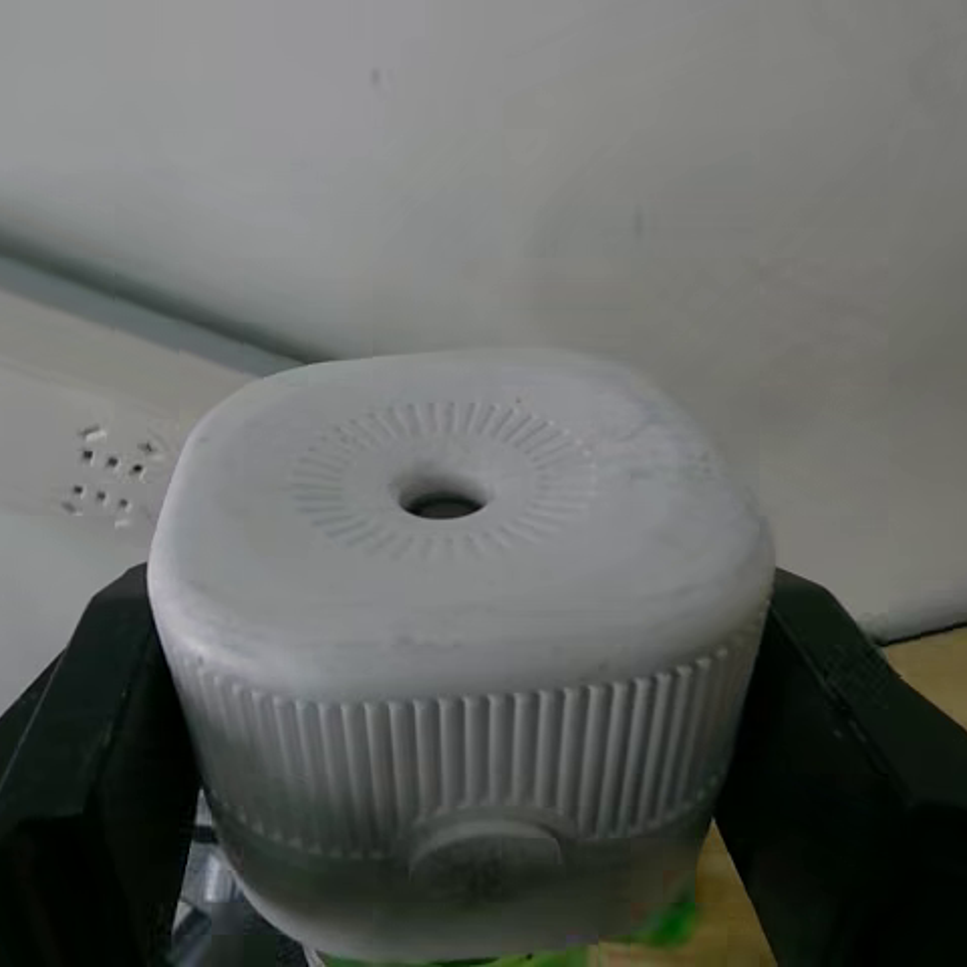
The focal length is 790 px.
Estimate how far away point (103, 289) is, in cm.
18.2
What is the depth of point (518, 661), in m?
0.060
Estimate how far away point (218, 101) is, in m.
0.137
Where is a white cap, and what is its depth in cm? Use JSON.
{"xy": [460, 585], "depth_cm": 6.5}
